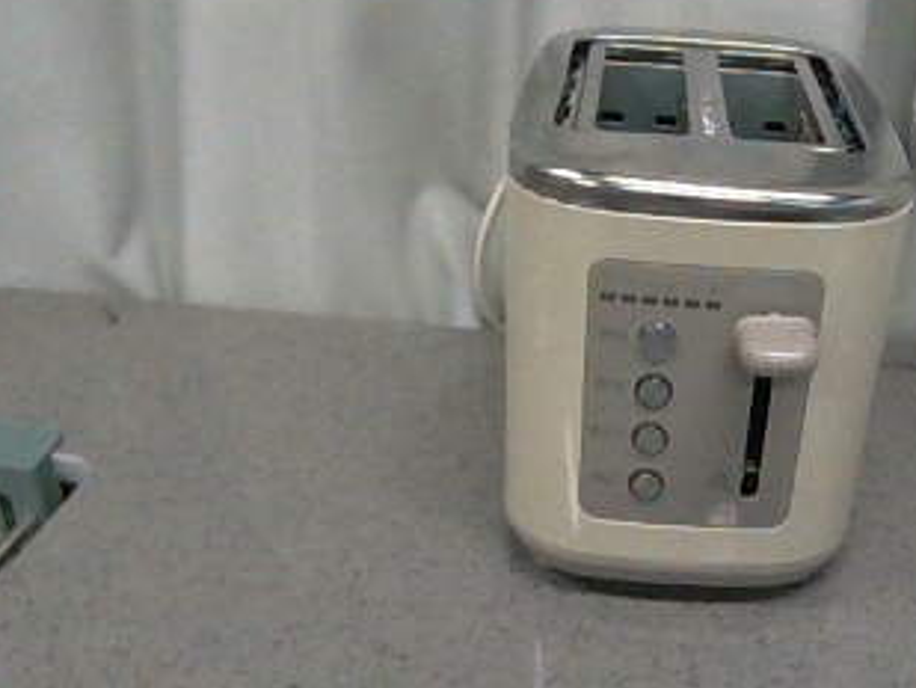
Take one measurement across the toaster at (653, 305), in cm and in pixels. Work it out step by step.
True span: about 14.6 cm
Edges: (501, 292), (885, 326)
Span in pixels = sqrt((885 - 501)^2 + (326 - 292)^2) = 386 px
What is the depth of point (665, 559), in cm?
49.1
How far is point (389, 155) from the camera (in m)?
0.68
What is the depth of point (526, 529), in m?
0.50
